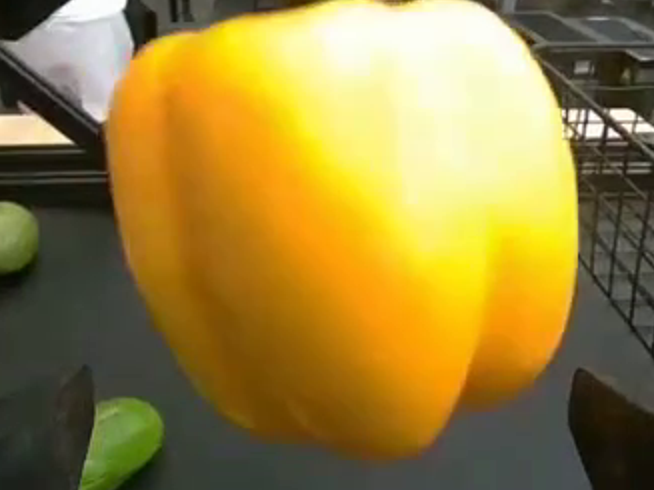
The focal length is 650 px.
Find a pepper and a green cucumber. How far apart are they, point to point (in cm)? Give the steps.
Pepper: pixel (343, 175), depth ≈ 8.0 cm
Green cucumber: pixel (125, 445), depth ≈ 30.5 cm
Gap in the image plane ≈ 12.1 cm
Depth gap = 30.5 − 8.0 = 22.5 cm
Distance = √(gap in the image plane² + depth gap²) = √(12.1² + 22.5²) = 25.5 cm
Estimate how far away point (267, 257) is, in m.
0.084
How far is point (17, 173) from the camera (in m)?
0.545
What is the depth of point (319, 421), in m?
0.094
